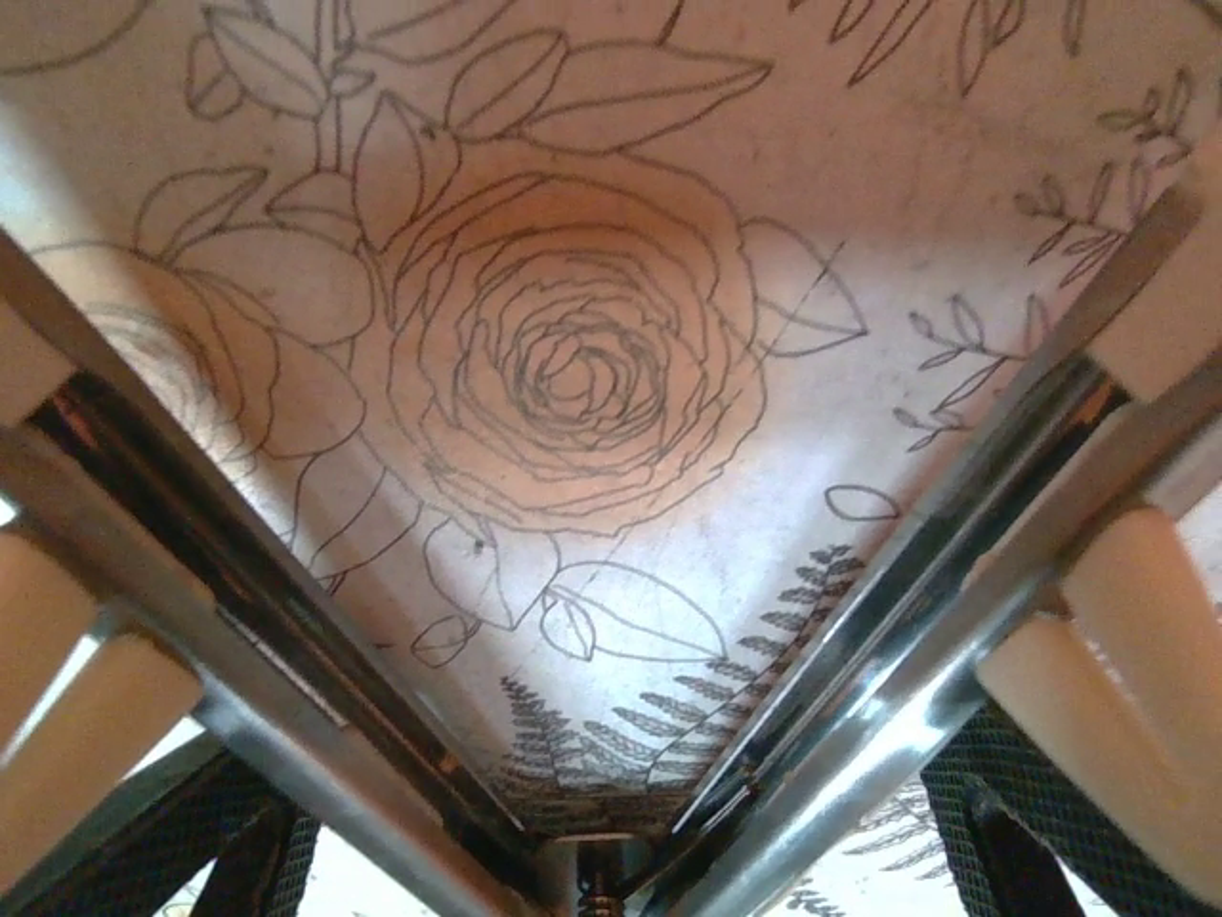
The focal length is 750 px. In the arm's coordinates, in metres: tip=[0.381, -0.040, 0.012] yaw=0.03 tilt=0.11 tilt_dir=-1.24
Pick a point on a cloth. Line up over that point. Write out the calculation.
Cloth: at (573, 363)
Going straight down, the gripper lands at: (628, 694)
Gap right in the picture ≈ -0.006 m
Gap up in the picture ≈ 0.049 m
Picture right, in the arm's axes = (cos(yaw), sin(yaw)) = (cos(0.03), sin(0.03)) = (1.000, 0.030)
Picture up, in the arm's axes = (-sin(yaw), cos(yaw)) = (-0.030, 1.000)
Move = gap right × picture right + gap up × picture up = -0.006 × (1.000, 0.030) + 0.049 × (-0.030, 1.000) = (-0.007, 0.049) m
New position = tip + move = (0.381, -0.040) + (-0.007, 0.049) = (0.374, 0.009) m
Length of the move = √((-0.007)² + 0.049²) = 0.049 m
Lined up before the move (within 0.02 m)? 0.049 ≥ 0.02, so no
